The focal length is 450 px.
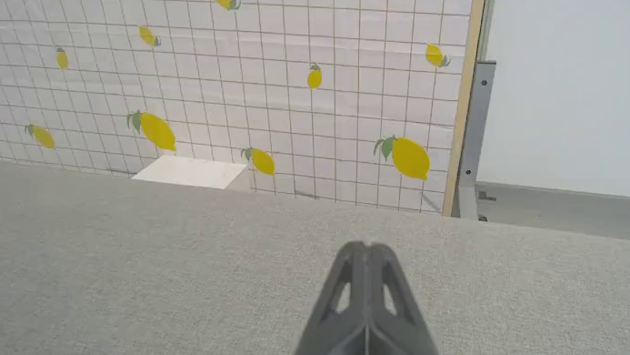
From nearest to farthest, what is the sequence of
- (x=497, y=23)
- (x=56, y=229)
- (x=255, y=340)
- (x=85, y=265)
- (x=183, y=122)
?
(x=255, y=340) < (x=85, y=265) < (x=56, y=229) < (x=497, y=23) < (x=183, y=122)

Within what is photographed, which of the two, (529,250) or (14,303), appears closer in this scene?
(14,303)

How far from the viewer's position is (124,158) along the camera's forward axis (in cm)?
117.0

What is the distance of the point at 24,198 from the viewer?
0.49 meters

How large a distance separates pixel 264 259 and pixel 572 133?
2.988ft

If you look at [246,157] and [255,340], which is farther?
[246,157]

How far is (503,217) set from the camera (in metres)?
1.11

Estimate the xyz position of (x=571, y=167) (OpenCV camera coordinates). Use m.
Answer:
(0.621, -0.026, 1.040)

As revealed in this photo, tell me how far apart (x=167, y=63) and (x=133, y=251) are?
705 mm

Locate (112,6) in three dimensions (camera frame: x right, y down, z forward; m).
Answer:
(-0.415, -0.350, 0.986)

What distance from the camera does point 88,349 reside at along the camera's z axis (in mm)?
298

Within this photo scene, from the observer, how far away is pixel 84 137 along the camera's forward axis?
1175 mm

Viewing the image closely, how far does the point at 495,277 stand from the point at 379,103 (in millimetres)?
601

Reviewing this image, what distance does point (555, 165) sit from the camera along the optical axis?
1.05m

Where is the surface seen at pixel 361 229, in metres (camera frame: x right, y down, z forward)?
(0.046, 0.051, 0.429)

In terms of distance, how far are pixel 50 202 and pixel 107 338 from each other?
0.783ft

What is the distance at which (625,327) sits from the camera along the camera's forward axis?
0.981 feet

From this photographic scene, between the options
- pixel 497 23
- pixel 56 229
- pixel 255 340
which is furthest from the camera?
pixel 497 23

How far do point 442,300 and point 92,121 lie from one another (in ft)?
3.46

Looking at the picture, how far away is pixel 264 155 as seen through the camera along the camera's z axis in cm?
104.5

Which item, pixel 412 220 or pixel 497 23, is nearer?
pixel 412 220

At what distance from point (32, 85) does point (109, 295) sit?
1.00m

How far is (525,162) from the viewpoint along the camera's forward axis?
106.6 centimetres
